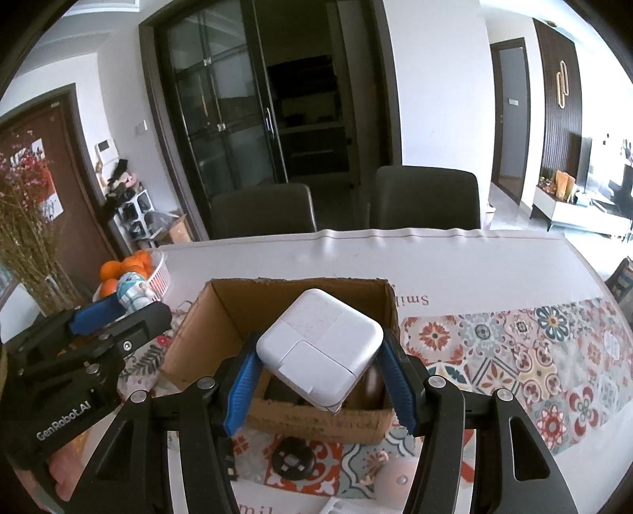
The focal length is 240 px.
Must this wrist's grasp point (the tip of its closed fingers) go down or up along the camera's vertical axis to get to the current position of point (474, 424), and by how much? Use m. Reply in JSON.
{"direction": "down", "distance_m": 0.017}

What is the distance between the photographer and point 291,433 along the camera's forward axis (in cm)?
23.8

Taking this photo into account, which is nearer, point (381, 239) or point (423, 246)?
point (423, 246)

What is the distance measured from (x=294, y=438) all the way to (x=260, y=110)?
1.58 meters

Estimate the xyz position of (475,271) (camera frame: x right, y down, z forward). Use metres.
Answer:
(0.338, -0.003, 0.454)

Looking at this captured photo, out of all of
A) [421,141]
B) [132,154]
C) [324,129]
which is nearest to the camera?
[421,141]

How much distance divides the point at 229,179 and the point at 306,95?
1.69 metres

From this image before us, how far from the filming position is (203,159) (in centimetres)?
147.3

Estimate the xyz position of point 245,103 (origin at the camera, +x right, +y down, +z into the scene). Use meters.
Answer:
(-0.466, -1.051, 1.200)

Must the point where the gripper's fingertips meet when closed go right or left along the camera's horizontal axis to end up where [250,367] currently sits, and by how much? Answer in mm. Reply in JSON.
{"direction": "left", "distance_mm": 30}

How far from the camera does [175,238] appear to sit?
1603 mm

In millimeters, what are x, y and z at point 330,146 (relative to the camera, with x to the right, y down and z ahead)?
(131, -1557, 2736)

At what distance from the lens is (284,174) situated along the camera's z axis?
4.866 ft

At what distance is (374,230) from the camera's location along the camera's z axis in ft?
2.05

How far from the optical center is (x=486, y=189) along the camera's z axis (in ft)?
4.07

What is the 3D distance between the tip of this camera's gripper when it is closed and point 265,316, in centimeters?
21.1

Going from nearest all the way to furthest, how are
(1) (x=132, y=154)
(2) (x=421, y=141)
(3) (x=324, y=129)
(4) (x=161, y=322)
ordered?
(4) (x=161, y=322) → (2) (x=421, y=141) → (1) (x=132, y=154) → (3) (x=324, y=129)

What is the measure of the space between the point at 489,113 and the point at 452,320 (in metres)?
1.36

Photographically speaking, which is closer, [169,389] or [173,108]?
[169,389]

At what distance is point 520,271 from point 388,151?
3.660 ft

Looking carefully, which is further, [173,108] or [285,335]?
[173,108]

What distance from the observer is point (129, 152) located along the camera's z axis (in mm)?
1312

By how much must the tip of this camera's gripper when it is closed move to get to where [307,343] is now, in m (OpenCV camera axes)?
(-0.006, -0.008, -0.033)

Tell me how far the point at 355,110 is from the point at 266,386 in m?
1.54

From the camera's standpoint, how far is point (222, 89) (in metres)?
1.14

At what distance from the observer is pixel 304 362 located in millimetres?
91

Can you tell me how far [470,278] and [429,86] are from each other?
1.14 m
